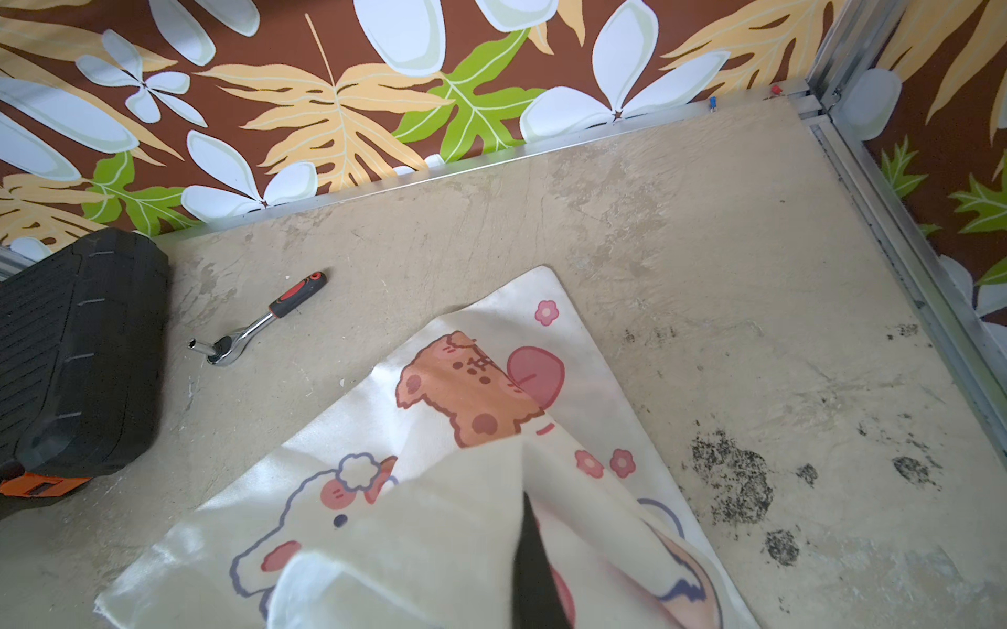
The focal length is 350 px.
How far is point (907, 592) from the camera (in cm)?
20.9
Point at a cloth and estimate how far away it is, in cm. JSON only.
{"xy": [435, 402], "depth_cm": 23.8}
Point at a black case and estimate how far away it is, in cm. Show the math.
Location: (85, 304)
Edges: (84, 237), (84, 477)
Span in pixels = 477 - 237 = 240 px
Actual span ~ 26.3 cm
Depth = focal length * actual span / span in pixels = 350 * 26.3 / 240 = 38.4 cm
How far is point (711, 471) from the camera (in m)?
0.254
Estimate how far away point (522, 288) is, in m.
0.346
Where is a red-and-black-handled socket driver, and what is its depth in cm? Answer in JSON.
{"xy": [225, 350], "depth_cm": 38.6}
